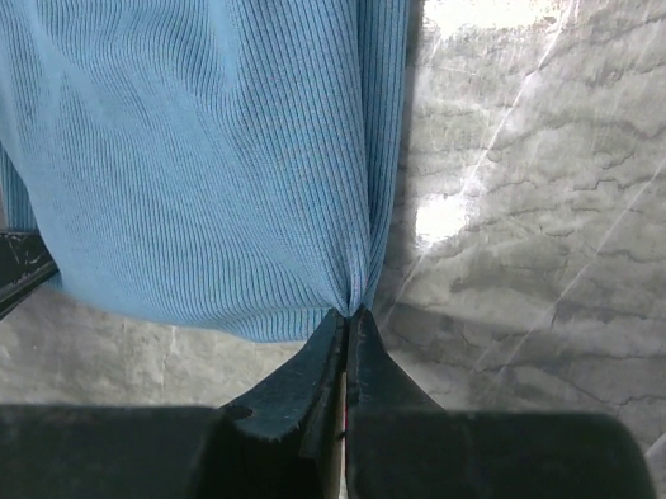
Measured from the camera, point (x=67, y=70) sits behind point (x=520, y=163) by 52 millimeters.
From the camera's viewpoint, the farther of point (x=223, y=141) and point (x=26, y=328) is point (x=26, y=328).
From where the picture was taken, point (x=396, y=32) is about 120 millimeters away.
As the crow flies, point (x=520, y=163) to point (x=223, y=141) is 78 millimeters.
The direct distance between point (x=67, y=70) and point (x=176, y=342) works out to 106 millimeters.
